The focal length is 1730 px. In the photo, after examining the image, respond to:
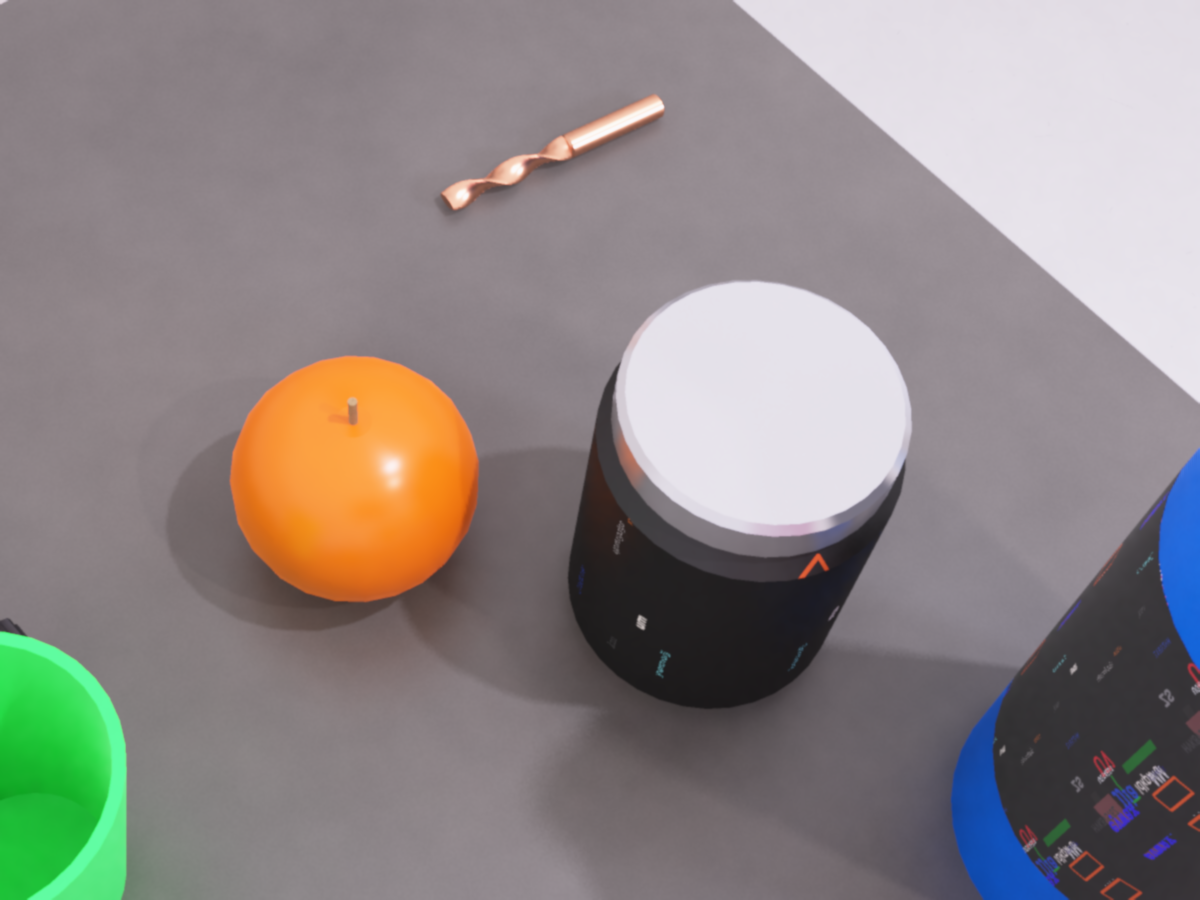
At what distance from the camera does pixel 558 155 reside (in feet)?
1.905

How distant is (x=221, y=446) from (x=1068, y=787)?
0.264 metres

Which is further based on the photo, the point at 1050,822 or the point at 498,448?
the point at 498,448

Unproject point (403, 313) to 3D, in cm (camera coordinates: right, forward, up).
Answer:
(-6.3, 55.1, 4.3)

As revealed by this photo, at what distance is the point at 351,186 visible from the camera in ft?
1.881

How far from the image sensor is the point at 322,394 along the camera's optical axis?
0.461 metres

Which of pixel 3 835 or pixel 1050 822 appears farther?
pixel 3 835

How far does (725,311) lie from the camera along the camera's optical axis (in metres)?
0.429

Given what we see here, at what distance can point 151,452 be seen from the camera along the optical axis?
1.697 feet

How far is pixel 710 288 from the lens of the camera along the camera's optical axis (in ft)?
1.417

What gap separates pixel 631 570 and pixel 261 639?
0.119 m

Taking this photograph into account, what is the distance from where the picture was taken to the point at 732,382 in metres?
0.419

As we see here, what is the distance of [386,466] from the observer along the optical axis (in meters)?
0.453

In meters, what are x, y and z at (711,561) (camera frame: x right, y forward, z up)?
(0.027, 0.414, -0.027)

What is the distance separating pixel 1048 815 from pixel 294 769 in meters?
0.200

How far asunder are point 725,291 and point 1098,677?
0.129m

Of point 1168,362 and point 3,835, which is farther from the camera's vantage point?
point 1168,362

